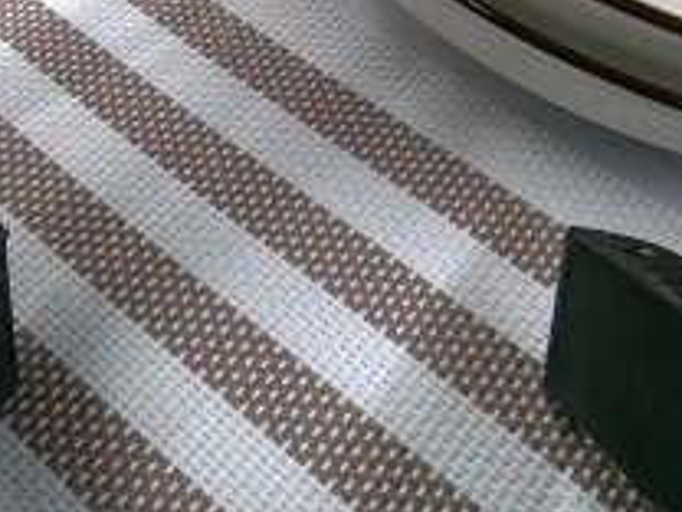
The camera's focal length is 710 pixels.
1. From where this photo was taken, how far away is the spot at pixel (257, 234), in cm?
11.1 cm
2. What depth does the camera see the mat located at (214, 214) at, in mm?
112 mm
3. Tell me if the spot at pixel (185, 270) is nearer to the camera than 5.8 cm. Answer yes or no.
No
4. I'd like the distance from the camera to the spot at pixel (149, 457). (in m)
0.094 m
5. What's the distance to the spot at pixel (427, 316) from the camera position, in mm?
109 mm
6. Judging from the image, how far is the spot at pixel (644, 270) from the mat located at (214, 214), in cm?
6.1 cm
